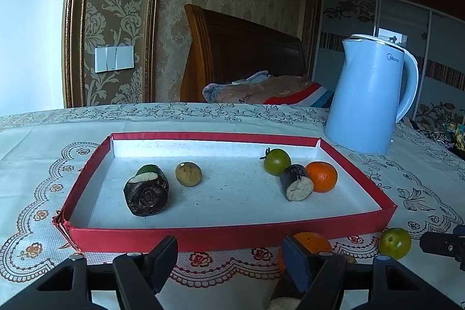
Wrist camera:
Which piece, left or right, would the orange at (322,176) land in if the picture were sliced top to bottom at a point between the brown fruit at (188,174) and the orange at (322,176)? Right.
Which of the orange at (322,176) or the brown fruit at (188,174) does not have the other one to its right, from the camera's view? The orange.
